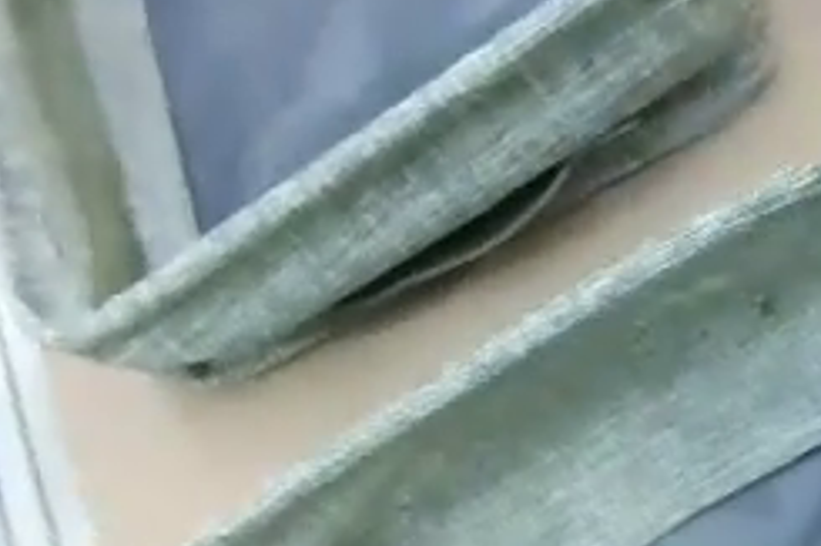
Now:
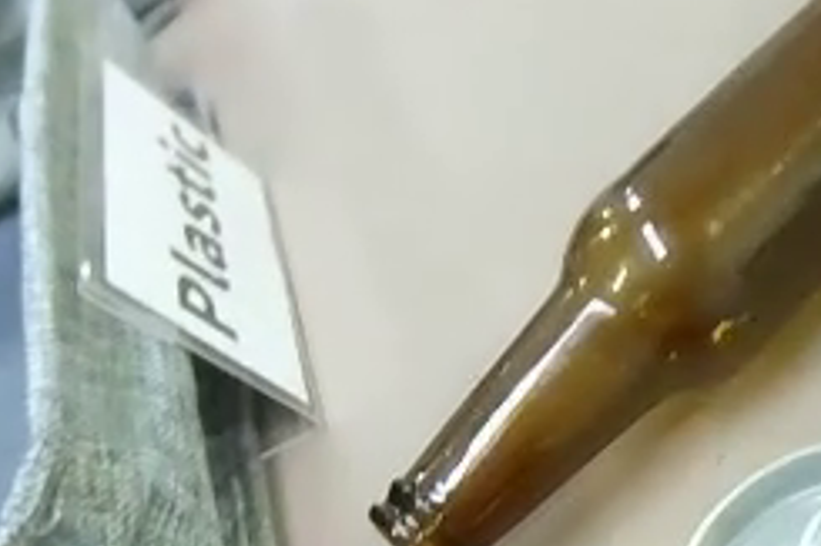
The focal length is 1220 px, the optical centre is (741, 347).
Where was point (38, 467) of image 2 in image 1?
out of view
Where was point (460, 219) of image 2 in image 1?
out of view
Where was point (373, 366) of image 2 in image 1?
out of view
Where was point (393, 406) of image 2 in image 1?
out of view
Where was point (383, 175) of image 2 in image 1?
out of view
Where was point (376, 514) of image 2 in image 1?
out of view
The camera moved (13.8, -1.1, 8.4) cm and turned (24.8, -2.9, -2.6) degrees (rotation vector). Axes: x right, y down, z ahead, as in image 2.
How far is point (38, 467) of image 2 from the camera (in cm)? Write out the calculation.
In image 1: out of view, so can't triangulate
Depth by eye ≈ 20.8 cm
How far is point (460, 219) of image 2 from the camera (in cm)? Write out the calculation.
In image 1: out of view, so can't triangulate
Depth by eye ≈ 36.7 cm
